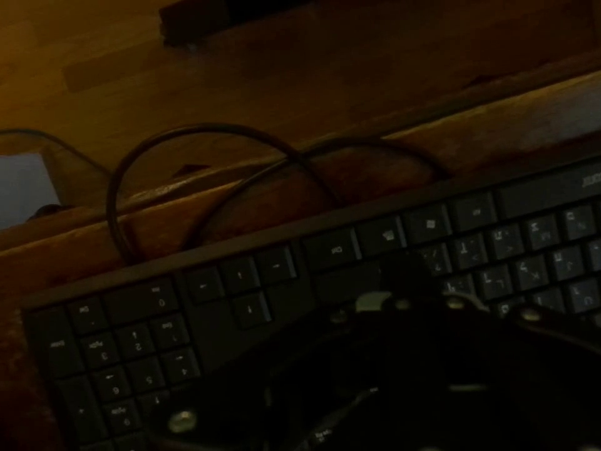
**What distance separates the arrow keys at column 240, row 276 from the camera?**
about 9.4 inches

**What distance separates pixel column 511, row 274 from the camera?**
about 9.2 inches

**What distance separates pixel column 350, row 131 from the camera?**
about 9.9 inches

**What distance separates pixel column 597, row 96 from the camera?**
about 9.3 inches

**What distance separates pixel column 15, row 44 from the camera?**
about 45.0 inches

